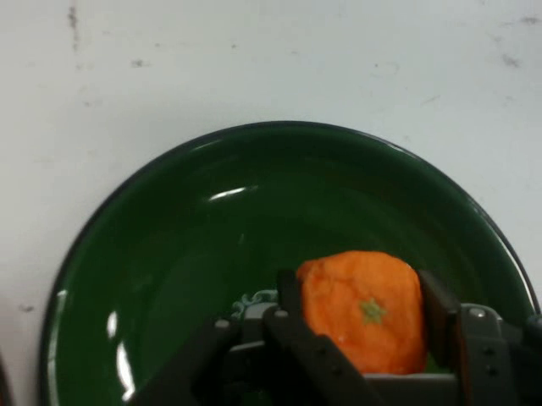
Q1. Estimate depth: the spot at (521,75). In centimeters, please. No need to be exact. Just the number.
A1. 32

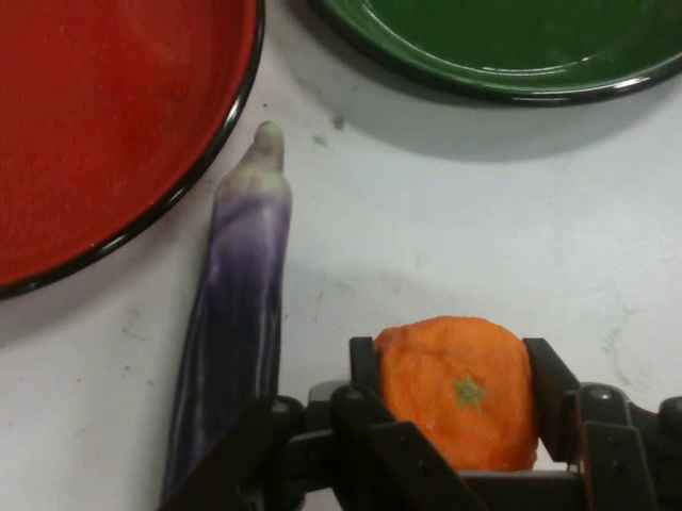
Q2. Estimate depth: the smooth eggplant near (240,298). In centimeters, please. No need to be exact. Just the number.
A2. 22

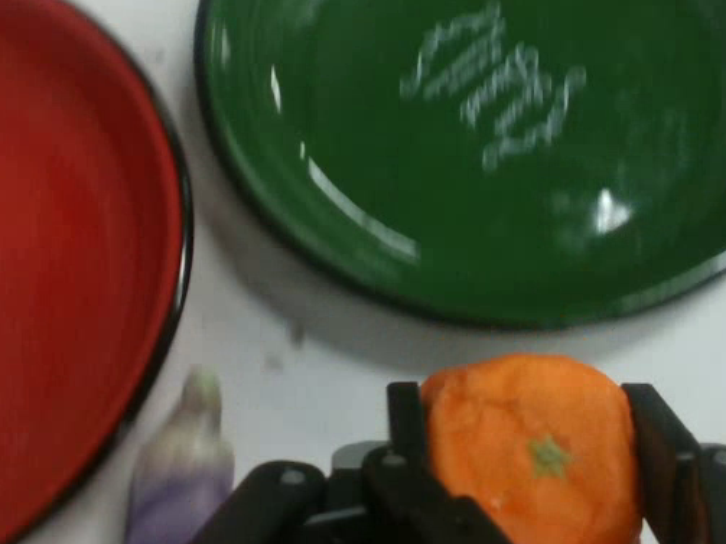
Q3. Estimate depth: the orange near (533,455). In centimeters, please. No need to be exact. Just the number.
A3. 16

